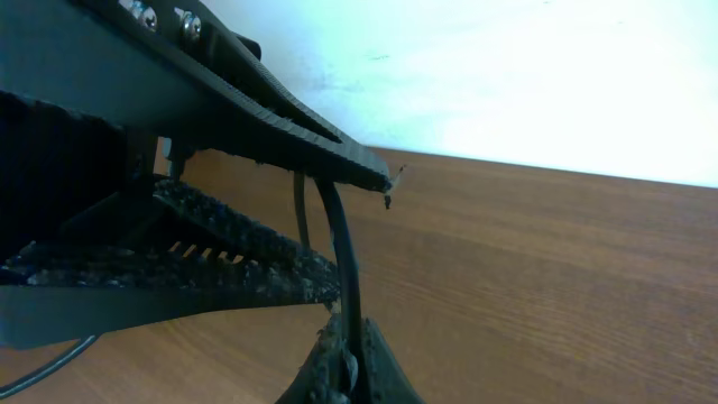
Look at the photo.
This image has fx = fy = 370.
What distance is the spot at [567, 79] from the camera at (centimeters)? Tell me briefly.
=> I'd say 41.1 centimeters.
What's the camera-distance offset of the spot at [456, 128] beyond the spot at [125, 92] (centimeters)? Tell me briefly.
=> Approximately 48.4 centimeters.
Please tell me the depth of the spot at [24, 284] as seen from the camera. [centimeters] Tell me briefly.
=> Approximately 7.2 centimeters.
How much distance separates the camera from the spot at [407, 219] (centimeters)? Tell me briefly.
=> 53.0 centimeters from the camera.
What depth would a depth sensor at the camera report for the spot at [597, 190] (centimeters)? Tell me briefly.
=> Approximately 46.9 centimeters.
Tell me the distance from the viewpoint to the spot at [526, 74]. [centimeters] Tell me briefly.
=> Depth: 43.0 centimeters.
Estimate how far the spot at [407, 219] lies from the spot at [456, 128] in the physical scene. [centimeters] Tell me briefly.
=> Best guess: 15.5 centimeters.
